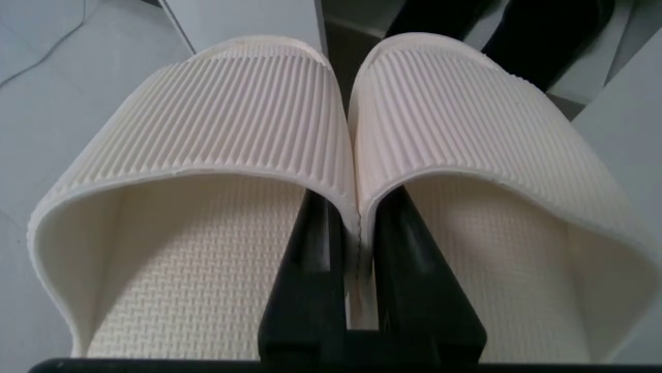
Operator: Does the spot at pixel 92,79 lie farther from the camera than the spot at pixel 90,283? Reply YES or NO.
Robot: YES
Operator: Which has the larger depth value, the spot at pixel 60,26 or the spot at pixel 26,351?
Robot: The spot at pixel 60,26
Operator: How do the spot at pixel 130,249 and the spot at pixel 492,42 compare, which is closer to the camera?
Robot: The spot at pixel 130,249
